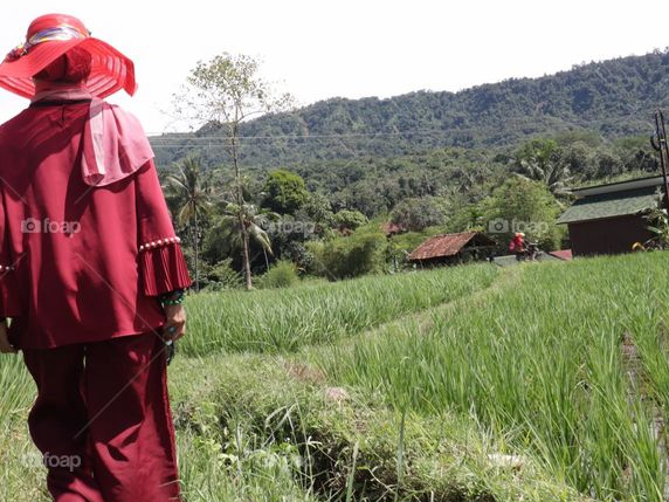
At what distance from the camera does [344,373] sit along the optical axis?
3635mm

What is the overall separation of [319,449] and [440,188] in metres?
59.3

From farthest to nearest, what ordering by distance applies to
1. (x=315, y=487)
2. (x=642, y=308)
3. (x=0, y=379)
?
(x=642, y=308) → (x=0, y=379) → (x=315, y=487)

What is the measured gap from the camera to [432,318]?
17.8 feet

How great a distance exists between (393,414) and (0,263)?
1.53 metres

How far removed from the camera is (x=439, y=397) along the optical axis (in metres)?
2.90

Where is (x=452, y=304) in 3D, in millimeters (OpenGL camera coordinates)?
(1413, -656, -8504)

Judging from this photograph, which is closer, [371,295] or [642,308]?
[642,308]

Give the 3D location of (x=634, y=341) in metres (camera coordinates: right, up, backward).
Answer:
(1.47, -0.44, -3.54)

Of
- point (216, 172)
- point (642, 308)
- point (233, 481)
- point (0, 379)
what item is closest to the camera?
point (233, 481)

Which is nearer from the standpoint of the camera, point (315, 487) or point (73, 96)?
point (73, 96)

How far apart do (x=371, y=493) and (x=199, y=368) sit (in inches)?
99.9

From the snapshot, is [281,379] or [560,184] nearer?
[281,379]

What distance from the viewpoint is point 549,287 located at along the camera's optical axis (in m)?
7.80

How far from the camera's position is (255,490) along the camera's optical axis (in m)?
1.90

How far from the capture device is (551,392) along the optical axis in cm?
256

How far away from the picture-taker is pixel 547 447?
7.37ft

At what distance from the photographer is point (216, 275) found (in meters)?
38.8

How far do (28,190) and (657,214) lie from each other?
85.4 ft

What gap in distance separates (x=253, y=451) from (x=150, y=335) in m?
0.94

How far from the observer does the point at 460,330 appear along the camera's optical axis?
425 centimetres

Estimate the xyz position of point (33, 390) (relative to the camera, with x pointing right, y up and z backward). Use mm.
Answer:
(-1793, -831, -3900)

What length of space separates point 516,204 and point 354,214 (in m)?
13.0
